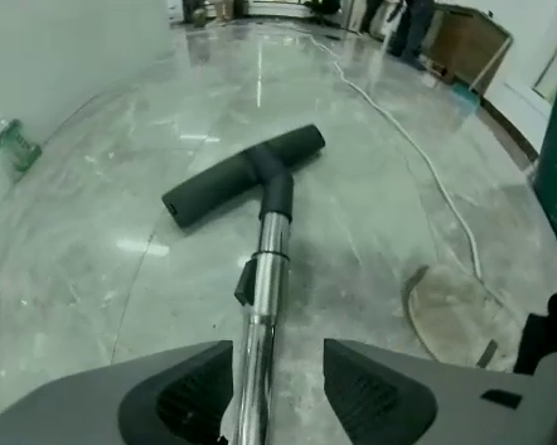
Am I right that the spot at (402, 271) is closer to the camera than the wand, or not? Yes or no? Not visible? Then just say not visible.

No.

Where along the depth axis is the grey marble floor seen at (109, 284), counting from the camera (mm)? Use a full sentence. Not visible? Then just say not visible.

The depth of the grey marble floor seen at (109, 284) is 186 mm.

